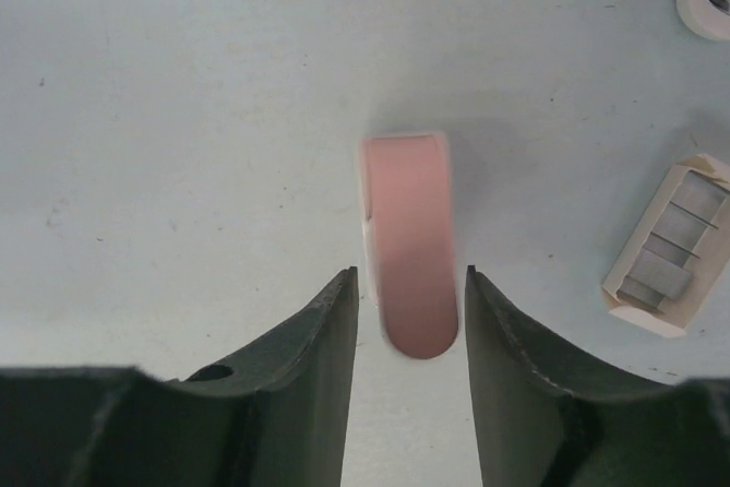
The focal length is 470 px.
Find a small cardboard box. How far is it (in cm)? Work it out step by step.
Pixel: (699, 214)
Endpoints: (636, 324), (728, 166)
Apparent size = √((728 − 636)² + (324 − 166)²) = 183 px
Real size ≈ 6.5 cm
Distance = focal length × real size / apparent size = 470 × 6.5 / 183 = 16.7 cm
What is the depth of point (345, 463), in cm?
19.4
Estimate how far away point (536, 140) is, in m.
0.167
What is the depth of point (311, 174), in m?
0.162
